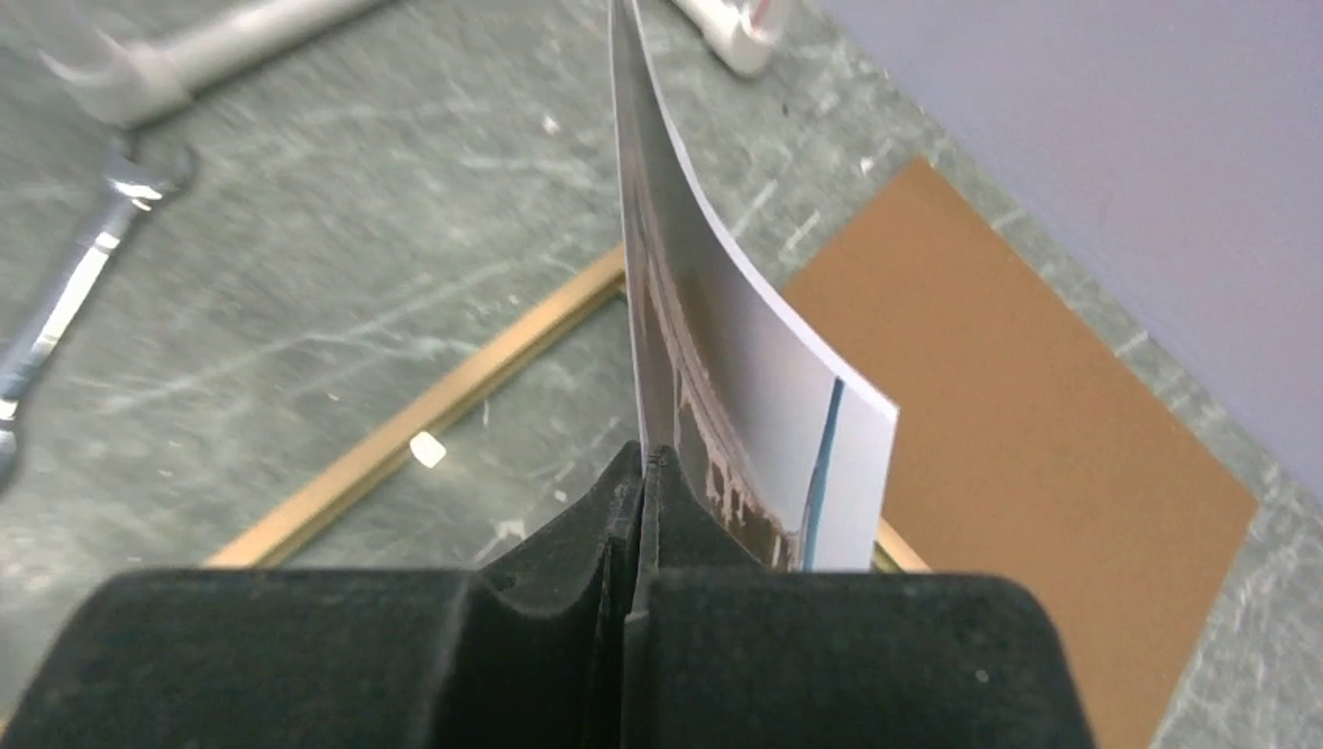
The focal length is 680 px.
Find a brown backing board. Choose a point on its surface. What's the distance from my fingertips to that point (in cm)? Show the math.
Where the fingertips would meet: at (647, 456), depth ≈ 14.9 cm
Brown backing board: at (1058, 490), depth ≈ 50.7 cm
Ahead = object depth − fingertip depth = 50.7 − 14.9 = 35.8 cm
Right of the fingertips ≈ 29.6 cm
Down from the fingertips ≈ 7.1 cm
Straight-line distance = √(ahead² + right² + down²) = √(35.8² + 29.6² + 7.1²) = 47.0 cm
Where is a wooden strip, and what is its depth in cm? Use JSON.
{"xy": [319, 503], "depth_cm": 35.3}
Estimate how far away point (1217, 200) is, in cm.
47.9
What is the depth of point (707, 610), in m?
0.03
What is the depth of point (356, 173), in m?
0.43
